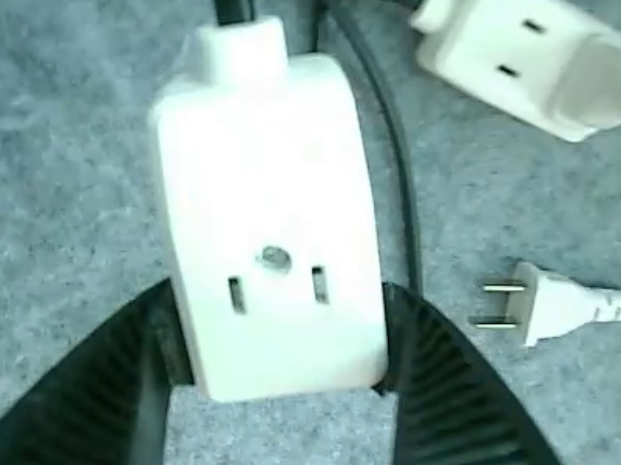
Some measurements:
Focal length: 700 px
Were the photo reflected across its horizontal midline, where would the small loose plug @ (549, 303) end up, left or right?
Right.
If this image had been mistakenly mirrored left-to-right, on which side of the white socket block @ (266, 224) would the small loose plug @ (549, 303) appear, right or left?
Left.
